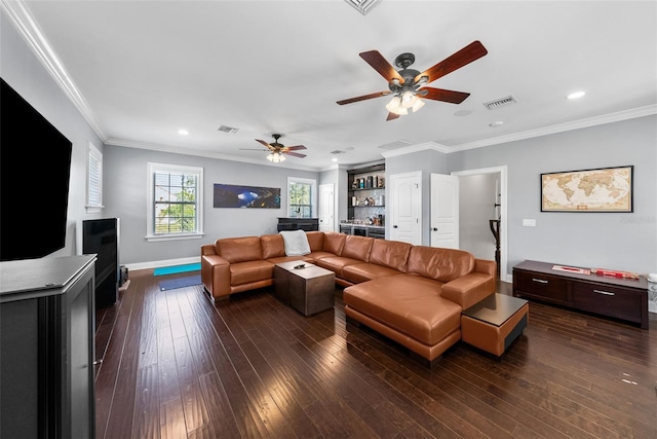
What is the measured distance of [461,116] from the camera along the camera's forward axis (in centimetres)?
363

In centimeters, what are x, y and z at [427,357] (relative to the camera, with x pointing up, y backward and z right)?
(-115, -204, 83)

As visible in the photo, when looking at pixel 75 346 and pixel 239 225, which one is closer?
pixel 75 346

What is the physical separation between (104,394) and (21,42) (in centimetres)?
275

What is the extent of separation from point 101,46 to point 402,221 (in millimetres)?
5169

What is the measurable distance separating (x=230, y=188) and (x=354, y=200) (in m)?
3.61

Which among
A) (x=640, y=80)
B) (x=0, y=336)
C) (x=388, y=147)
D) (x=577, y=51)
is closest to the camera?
(x=0, y=336)

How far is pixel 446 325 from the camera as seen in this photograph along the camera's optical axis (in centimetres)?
216

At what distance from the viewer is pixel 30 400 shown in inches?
28.4

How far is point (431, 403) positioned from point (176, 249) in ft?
19.5

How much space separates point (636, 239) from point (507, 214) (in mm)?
1511

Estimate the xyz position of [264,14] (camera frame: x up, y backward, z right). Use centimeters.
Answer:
(150, -180, -47)

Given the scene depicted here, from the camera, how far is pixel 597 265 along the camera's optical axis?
358 cm

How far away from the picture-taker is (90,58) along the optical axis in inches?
91.4

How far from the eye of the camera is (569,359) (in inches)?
87.0

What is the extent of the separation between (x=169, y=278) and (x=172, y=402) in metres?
3.54

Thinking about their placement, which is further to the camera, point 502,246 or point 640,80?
point 502,246

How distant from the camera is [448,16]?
1.79 metres

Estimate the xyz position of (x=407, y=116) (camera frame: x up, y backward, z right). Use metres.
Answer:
(1.54, -3.68, 1.18)

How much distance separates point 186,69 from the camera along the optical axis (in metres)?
2.48

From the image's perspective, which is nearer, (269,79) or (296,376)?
(296,376)

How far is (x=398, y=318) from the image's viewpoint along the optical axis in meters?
2.23

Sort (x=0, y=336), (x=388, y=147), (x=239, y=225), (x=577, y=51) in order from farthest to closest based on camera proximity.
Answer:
1. (x=239, y=225)
2. (x=388, y=147)
3. (x=577, y=51)
4. (x=0, y=336)
